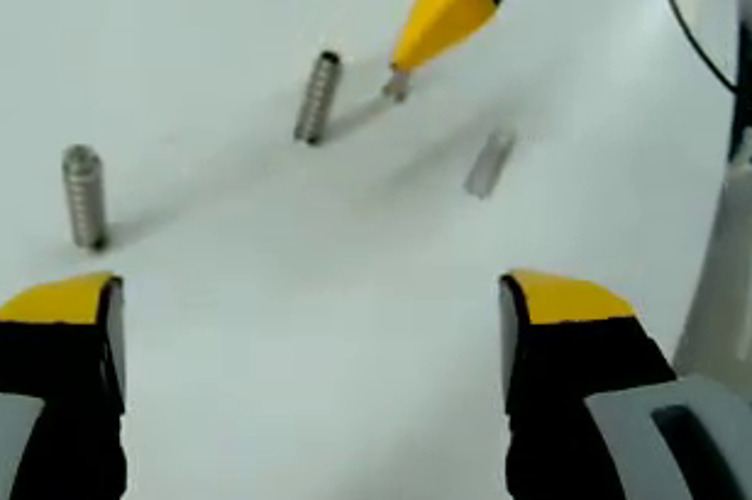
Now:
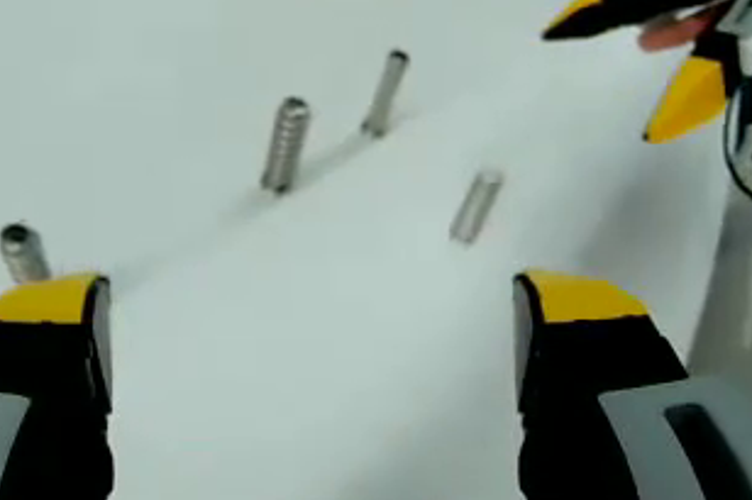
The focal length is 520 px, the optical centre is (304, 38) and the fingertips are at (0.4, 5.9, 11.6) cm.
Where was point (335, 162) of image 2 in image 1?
[361, 120]
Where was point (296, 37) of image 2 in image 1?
[319, 11]
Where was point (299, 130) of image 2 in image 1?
[331, 83]
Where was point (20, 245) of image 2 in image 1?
[85, 163]
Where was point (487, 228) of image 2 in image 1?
[501, 184]
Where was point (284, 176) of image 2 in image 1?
[315, 128]
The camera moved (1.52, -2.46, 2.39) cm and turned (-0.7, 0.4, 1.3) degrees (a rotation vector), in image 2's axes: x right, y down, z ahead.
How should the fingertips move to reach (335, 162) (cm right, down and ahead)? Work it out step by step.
Same point in image 1: (361, 120)
Lens distortion: small
Corrected for the turn = (361, 120) rotated by (0.7, -0.4, -1.3) degrees = (359, 112)
Parallax in y = 112 - 162 = -50 px
Pixels from centre = 112 - 38 = 74 px
Depth = (focal length * move down - pixels from centre * move ahead) / parallax = (520 * (-2.46) - 74 * 2.39) / (-50) = (-1279.2 - 176.86) / (-50) = -1456.06 / (-50) = 29.1 cm
Right of the camera = (x - centre x) * depth / focal length = (335 - 304) * 29.1 / 520 = 1.7 cm
Down from the camera = (y - centre y) * depth / focal length = (162 - 38) * 29.1 / 520 = 6.9 cm
From the fingertips = (right, down, depth) - fingertips = (1.7, 6.9, 29.1) - (0.4, 5.9, 11.6) = (1.3, 1.0, 17.5) cm
If I closed now, would that point be between the fingertips? no
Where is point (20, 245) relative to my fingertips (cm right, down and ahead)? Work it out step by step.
Same point in image 1: (85, 163)
Lens distortion: too large to triangulate
Depth by eye ~ 14.4 cm
Right of the camera ~ -9.4 cm
Down from the camera ~ 6.9 cm
From the fingertips = (right, down, depth) - fingertips = (-9.4, 6.9, 14.4) - (0.4, 5.9, 11.6) = (-9.8, 1.0, 2.8) cm
If I closed now, would that point be between the fingertips? no
